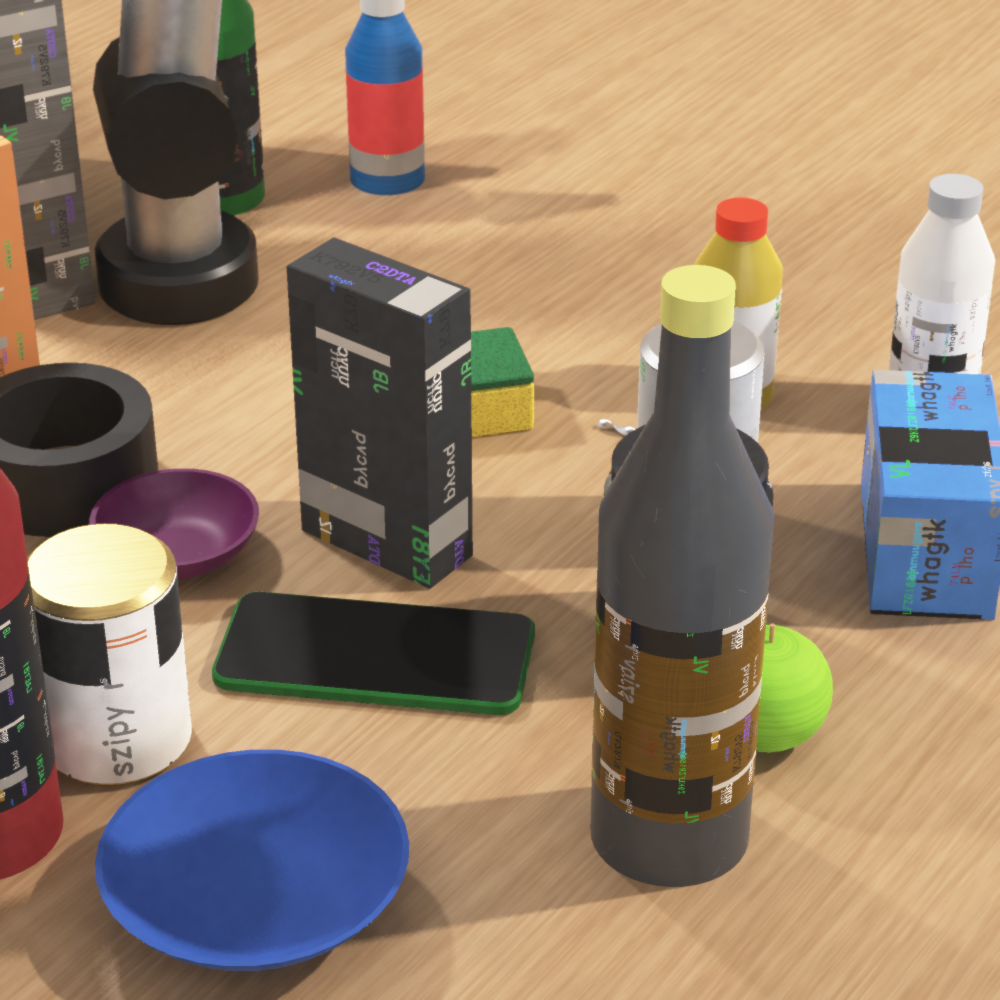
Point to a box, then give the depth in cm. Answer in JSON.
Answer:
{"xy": [383, 409], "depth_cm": 127.6}

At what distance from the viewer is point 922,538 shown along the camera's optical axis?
1.274 m

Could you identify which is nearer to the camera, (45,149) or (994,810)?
(994,810)

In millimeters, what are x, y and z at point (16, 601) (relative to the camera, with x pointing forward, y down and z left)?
(1072, 45, 212)

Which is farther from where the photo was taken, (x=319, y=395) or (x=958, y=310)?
(x=958, y=310)

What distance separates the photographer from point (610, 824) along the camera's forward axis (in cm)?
113.3

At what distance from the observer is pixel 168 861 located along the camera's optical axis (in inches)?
44.86

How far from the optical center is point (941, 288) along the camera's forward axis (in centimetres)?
139.1

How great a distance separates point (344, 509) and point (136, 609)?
0.221 m

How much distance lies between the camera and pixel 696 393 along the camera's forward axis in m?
1.007

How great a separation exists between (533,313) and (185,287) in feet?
0.726

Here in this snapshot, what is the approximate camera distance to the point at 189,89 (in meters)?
1.468

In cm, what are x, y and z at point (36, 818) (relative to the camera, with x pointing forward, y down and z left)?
(113.7, 14.8, 21.6)

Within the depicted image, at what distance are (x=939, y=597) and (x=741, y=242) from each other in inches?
9.86

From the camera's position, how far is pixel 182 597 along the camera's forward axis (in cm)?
131.8

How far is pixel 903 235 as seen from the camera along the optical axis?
5.403 feet

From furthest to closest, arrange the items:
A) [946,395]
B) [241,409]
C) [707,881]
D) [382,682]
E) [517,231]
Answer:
[517,231], [241,409], [946,395], [382,682], [707,881]

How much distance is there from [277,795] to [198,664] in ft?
0.423
